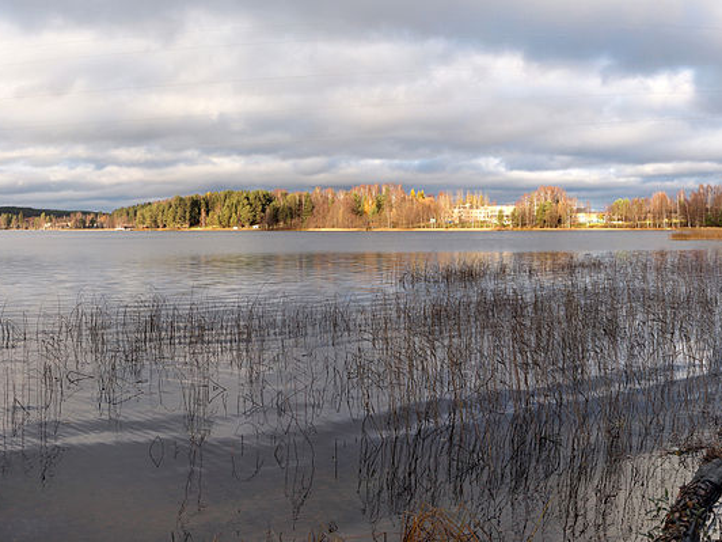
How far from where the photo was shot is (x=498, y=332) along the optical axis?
15.1m

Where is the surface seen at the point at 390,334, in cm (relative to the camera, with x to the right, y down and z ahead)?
(73, 156, 1625)

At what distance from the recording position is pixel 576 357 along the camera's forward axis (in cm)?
1255

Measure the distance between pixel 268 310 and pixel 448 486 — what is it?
49.7 feet

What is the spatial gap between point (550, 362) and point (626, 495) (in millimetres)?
5483

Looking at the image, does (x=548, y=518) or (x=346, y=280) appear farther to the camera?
(x=346, y=280)

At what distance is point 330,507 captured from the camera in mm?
7073

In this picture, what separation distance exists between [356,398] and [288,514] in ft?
13.7

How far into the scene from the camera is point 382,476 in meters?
7.73

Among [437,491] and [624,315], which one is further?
[624,315]

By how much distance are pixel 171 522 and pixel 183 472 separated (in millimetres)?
1343

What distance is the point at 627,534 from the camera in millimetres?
6143

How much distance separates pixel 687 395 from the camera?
10.3 metres

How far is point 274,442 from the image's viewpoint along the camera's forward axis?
30.1ft

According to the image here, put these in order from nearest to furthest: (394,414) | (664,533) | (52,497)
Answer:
(664,533), (52,497), (394,414)

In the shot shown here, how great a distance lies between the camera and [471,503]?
22.7 ft

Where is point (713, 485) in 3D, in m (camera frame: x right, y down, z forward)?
(3.38, 2.06, 6.13)

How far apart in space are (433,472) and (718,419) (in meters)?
4.45

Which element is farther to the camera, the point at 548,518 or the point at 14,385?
the point at 14,385

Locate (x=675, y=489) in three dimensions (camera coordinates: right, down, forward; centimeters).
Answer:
(339, 236, 693)

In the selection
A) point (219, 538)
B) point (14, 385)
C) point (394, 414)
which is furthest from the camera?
point (14, 385)

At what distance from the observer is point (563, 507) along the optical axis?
6736 mm

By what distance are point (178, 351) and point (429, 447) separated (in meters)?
8.45
